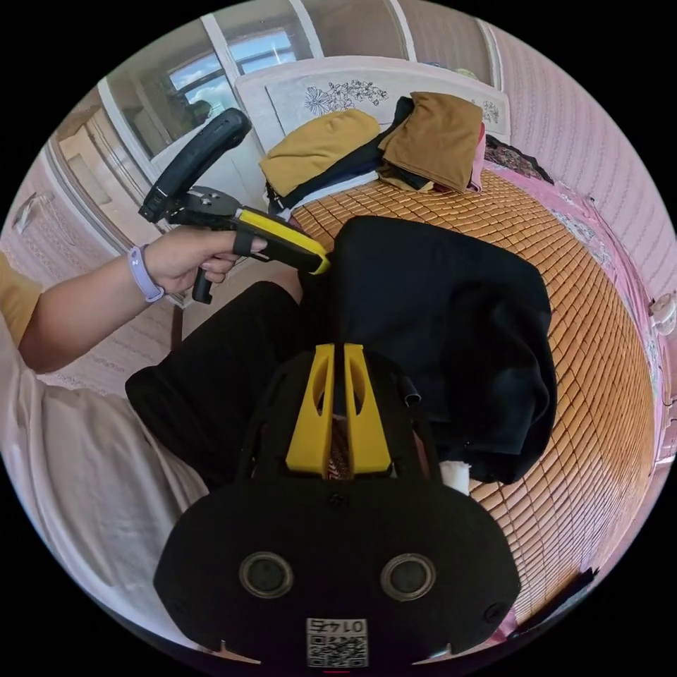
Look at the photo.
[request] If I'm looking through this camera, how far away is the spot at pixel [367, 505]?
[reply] Approximately 1.7 inches
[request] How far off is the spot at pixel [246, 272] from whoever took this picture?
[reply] Approximately 48.4 inches
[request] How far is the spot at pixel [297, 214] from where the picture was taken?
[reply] Approximately 18.0 inches
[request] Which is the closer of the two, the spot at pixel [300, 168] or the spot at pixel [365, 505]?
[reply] The spot at pixel [365, 505]
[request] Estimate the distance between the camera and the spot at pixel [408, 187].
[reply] Approximately 16.2 inches
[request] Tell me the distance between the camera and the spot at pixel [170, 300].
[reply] Approximately 40.7 inches
